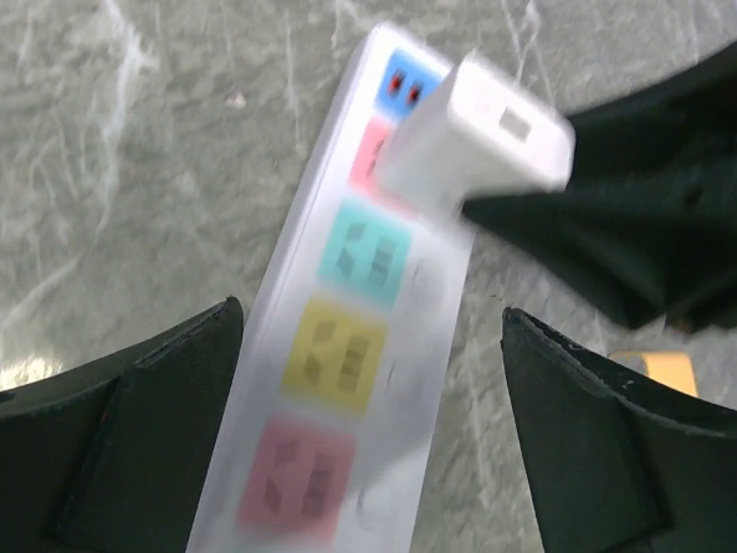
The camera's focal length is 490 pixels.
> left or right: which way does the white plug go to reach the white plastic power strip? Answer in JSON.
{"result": "left"}
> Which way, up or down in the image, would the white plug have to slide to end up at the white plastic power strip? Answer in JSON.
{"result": "down"}
